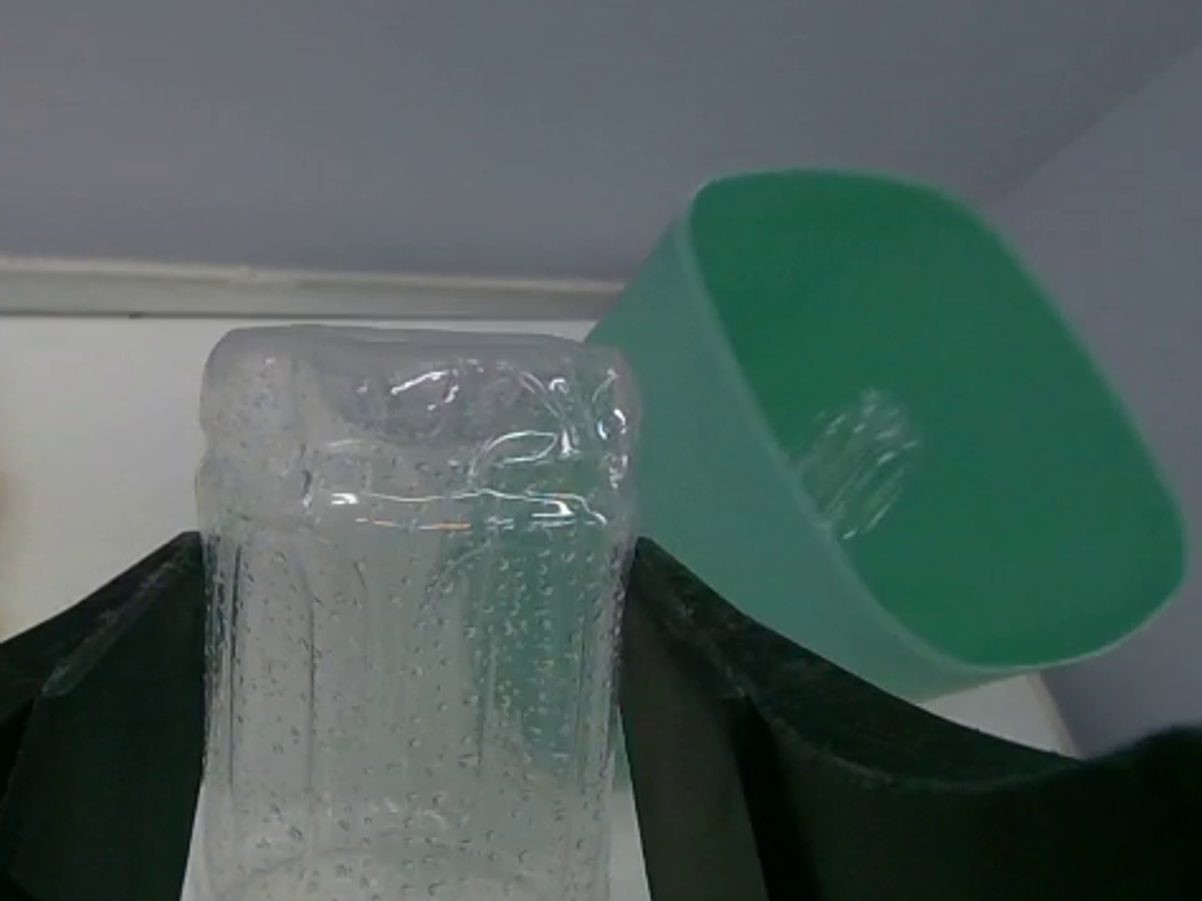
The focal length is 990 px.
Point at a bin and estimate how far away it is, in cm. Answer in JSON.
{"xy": [1010, 408], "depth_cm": 45.6}
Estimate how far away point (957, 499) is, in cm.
47.4
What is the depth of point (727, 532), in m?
0.34
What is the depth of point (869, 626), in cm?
32.0
